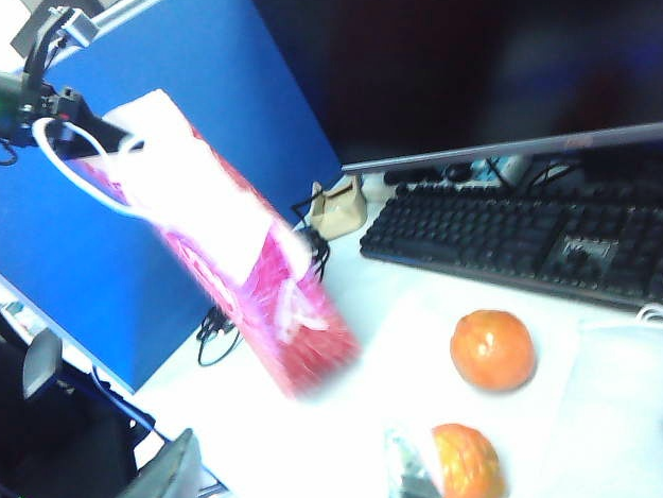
Along the viewing direction, how far away is pixel (x=377, y=348) (centimeters)?
I'd estimate 58.7 centimeters.
Find the depth of pixel (x=76, y=256). Answer in centimeters.
68.8 centimeters, roughly.
Please estimate how far pixel (x=76, y=256) lies from pixel (x=127, y=339). Answer in centimeters.
Just about 15.0 centimeters.
I need the depth offset of pixel (x=67, y=407) relative to pixel (x=212, y=225), please. Answer in centimeters.
Pixel (x=67, y=407) sits 80.9 centimeters further back.
Please report the distance between the lens and pixel (x=622, y=203). Answer in centimeters.
About 50.5 centimeters.
For this image, is pixel (x=484, y=109) less than 40 centimeters away from the camera?
no
What's the camera depth reading for pixel (x=127, y=339) (centimeters)?
It's roughly 75.0 centimeters from the lens.
From pixel (x=67, y=407), how far is pixel (x=622, y=203) (centimeters)?
Close to 132.7 centimeters.
